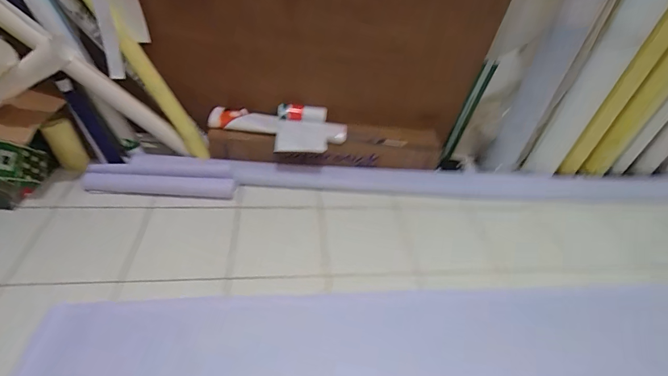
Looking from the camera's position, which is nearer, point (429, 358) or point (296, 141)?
point (429, 358)

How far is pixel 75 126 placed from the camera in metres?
1.21

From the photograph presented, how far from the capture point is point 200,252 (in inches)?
48.30

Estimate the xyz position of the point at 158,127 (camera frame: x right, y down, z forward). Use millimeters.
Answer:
(-671, -232, 1307)

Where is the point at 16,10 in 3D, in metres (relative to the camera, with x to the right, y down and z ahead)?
(-0.896, -0.500, 0.962)

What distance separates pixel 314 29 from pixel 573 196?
1310 millimetres

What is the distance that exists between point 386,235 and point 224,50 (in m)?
0.95

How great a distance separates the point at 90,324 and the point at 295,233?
2.161 feet

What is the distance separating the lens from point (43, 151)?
120.8 centimetres

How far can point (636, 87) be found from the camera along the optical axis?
137.9cm

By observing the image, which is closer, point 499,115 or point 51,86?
point 51,86

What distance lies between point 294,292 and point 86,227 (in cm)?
74.8

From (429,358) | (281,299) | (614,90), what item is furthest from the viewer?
(614,90)

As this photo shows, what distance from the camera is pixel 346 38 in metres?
1.26

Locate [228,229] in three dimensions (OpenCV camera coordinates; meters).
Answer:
(-0.391, 0.155, 1.265)

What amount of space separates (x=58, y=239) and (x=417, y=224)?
1.24 metres

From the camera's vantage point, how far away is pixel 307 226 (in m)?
1.29

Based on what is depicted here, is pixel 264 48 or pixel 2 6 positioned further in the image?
pixel 264 48

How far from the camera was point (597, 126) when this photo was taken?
140.0 centimetres

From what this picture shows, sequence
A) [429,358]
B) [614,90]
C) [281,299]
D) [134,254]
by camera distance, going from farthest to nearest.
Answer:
[614,90] > [134,254] > [281,299] > [429,358]

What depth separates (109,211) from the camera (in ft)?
3.94

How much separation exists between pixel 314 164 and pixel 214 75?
540 millimetres

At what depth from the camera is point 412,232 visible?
4.317 ft
